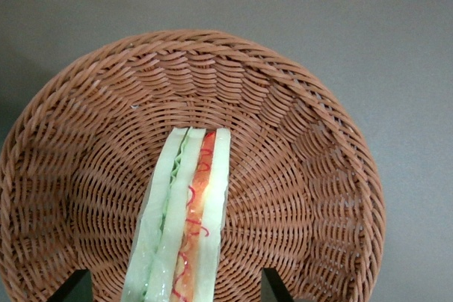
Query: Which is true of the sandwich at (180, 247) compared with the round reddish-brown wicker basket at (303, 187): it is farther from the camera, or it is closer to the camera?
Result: closer
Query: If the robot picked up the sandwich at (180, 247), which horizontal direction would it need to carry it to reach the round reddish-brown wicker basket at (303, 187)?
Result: right
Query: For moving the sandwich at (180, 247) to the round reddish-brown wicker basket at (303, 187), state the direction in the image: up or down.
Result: up
